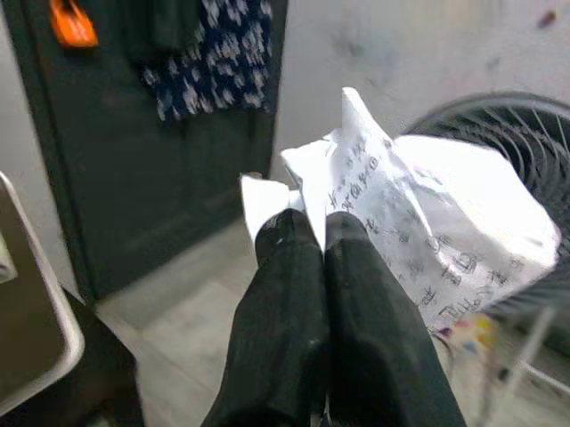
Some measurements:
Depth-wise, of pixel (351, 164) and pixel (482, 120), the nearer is pixel (351, 164).
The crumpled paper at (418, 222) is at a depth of 104 millimeters.
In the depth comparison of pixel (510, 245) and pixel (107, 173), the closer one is pixel (510, 245).
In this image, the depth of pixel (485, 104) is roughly 383 millimeters.
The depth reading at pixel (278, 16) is 1168 millimeters.
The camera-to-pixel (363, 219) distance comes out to 112 millimeters.
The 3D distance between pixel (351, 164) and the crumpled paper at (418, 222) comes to 26 millimeters.
